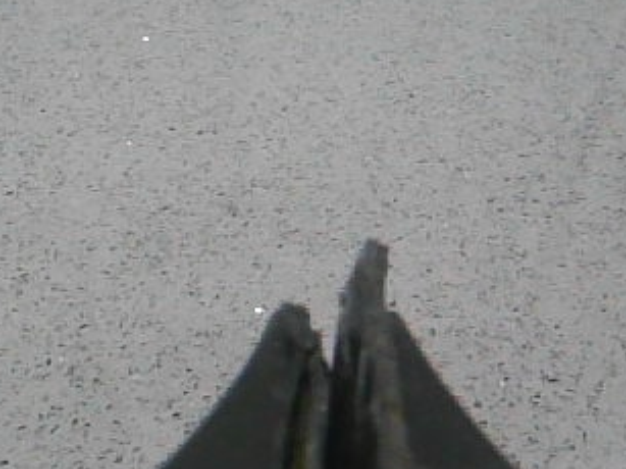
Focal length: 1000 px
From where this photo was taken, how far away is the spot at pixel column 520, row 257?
400 mm
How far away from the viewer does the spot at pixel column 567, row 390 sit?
346 mm
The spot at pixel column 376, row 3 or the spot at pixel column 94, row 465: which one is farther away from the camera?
The spot at pixel column 376, row 3
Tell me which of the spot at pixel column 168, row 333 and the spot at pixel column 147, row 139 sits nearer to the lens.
The spot at pixel column 168, row 333
